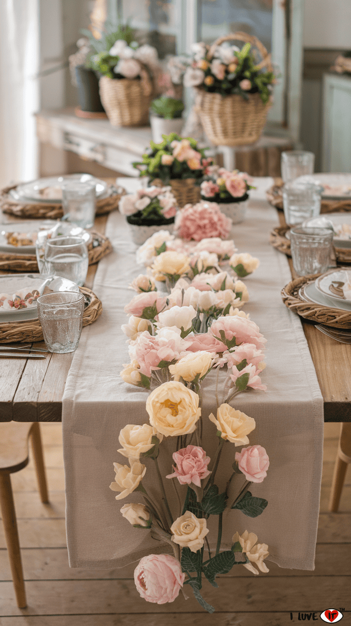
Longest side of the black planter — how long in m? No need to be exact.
0.2
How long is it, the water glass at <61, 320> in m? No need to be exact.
0.1
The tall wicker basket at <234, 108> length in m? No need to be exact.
0.4
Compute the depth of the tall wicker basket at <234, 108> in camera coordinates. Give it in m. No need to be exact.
3.0
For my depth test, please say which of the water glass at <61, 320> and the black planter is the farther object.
black planter
